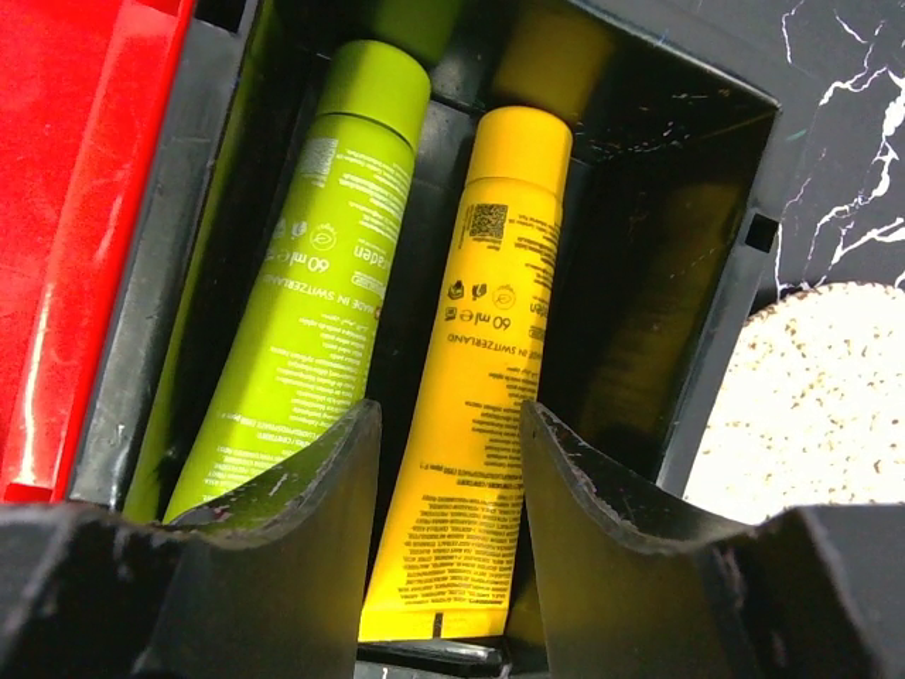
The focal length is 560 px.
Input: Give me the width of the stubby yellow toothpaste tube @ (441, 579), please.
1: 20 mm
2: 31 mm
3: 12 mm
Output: 2
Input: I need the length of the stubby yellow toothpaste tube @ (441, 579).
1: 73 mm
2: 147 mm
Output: 2
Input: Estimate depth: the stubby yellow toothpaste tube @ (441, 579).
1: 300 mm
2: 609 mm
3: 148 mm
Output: 3
